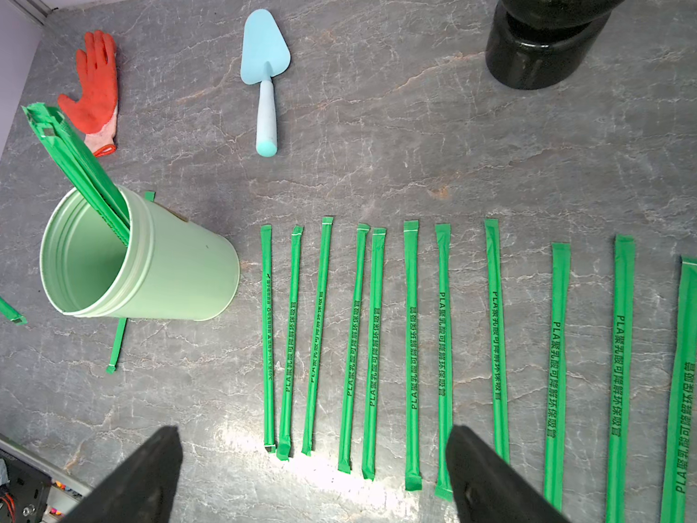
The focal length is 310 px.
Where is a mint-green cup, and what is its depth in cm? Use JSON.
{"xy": [174, 276], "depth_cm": 29.2}
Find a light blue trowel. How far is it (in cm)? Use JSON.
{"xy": [263, 62], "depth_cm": 41.7}
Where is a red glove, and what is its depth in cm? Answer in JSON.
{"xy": [90, 112], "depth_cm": 51.6}
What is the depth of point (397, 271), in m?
0.324
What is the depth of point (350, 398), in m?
0.315
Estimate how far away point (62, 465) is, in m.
0.418
